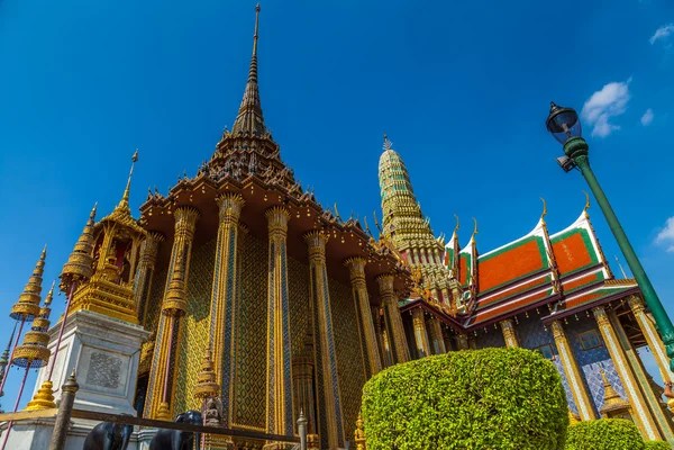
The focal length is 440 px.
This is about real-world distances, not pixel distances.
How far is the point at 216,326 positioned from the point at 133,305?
4564 mm

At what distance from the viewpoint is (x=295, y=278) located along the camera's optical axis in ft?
47.6

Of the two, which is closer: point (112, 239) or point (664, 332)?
point (664, 332)

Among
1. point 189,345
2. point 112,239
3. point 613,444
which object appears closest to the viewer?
point 112,239

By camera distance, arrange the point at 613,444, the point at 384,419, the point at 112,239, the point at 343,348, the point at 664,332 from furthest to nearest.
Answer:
the point at 343,348
the point at 613,444
the point at 112,239
the point at 384,419
the point at 664,332

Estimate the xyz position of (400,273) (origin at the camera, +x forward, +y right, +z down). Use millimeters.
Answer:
(16922, 2449, 1886)

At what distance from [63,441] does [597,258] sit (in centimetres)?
2289

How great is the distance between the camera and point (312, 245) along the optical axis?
44.2ft

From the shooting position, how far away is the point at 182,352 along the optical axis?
11.4 m

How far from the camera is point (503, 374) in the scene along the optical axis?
4.78 m

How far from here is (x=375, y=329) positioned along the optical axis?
17.3m

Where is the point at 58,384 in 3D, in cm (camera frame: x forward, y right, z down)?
(409, -259, 148)

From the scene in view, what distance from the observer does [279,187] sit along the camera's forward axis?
484 inches

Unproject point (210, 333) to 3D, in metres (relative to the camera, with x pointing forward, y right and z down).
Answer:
(9.38, -2.70, 2.32)

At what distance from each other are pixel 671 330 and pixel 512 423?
1.80 meters

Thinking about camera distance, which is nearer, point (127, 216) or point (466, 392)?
point (466, 392)

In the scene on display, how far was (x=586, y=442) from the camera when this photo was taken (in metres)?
9.11

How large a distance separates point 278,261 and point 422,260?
17754mm

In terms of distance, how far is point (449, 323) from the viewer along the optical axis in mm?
20859

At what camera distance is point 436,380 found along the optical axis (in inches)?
199

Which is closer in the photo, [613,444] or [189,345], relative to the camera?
[613,444]

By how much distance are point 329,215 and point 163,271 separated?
5817mm

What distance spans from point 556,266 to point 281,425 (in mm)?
17715
